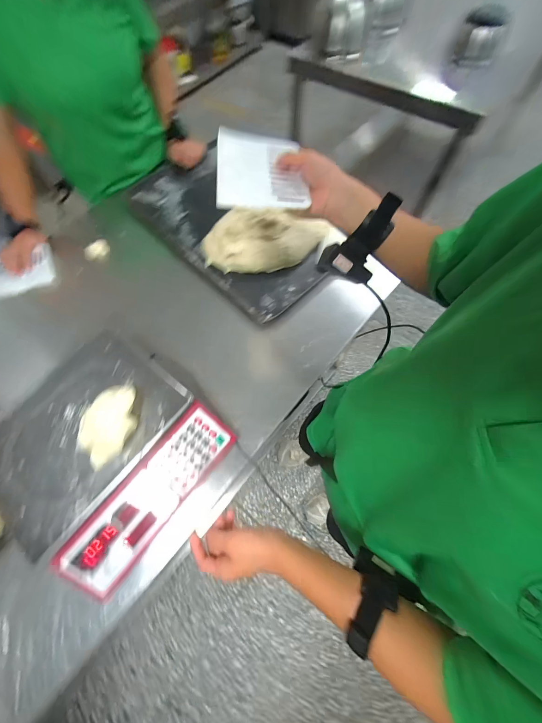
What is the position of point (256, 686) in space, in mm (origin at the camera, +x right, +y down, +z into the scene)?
(-57, 1090, 969)

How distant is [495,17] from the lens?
53.41 inches

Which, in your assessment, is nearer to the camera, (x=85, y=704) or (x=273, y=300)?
(x=273, y=300)

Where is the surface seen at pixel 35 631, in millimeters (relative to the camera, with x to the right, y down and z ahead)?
(-352, 397, 401)

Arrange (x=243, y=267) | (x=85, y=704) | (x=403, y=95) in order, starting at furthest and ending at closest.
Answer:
1. (x=403, y=95)
2. (x=85, y=704)
3. (x=243, y=267)

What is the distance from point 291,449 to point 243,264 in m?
0.839

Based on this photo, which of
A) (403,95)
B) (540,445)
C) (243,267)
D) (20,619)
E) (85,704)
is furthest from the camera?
(403,95)

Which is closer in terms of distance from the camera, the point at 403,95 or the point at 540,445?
the point at 540,445

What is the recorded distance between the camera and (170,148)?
774 millimetres

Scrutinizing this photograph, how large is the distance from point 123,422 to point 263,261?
45.5cm

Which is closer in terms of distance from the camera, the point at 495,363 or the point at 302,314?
the point at 495,363

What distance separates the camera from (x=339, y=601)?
295mm

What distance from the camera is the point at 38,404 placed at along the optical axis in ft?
1.412

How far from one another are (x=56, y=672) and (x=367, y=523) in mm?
490

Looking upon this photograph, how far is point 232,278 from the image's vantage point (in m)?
0.652

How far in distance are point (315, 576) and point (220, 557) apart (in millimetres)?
115

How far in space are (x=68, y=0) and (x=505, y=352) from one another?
1057 mm

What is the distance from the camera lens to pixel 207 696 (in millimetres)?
959

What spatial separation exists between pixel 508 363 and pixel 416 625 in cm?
25.5

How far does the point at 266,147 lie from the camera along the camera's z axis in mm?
399

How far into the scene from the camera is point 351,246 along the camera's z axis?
364mm

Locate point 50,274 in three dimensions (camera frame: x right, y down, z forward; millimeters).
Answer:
(-552, -217, 656)

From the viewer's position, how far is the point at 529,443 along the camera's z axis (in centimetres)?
17.5
